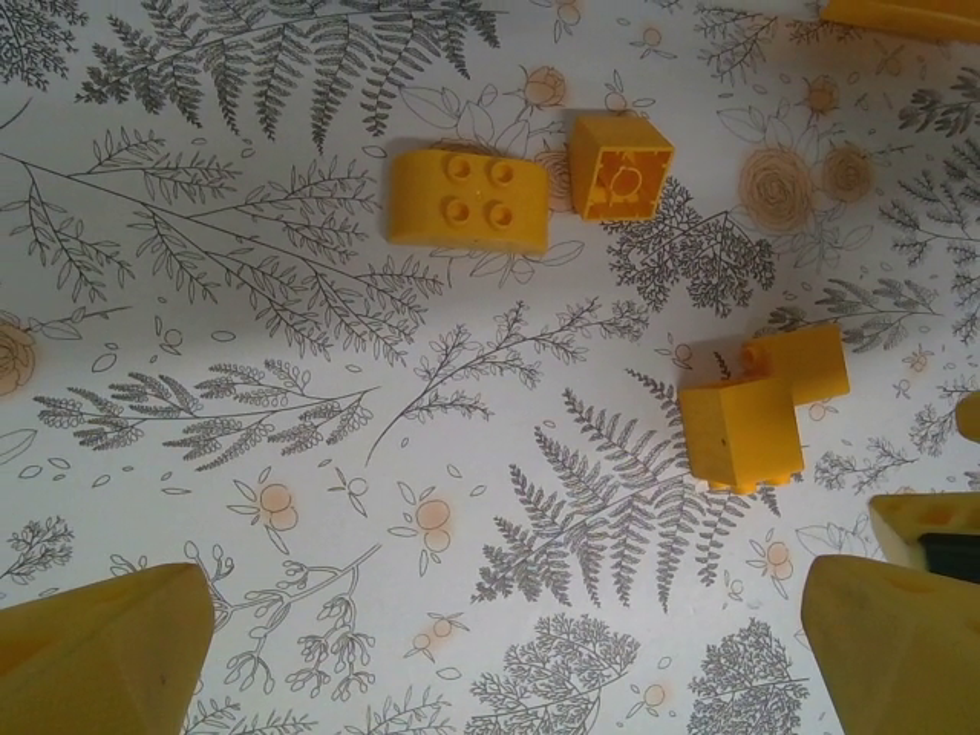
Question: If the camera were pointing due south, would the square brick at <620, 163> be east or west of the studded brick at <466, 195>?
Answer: West

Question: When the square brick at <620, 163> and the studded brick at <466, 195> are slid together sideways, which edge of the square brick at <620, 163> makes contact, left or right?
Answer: Left

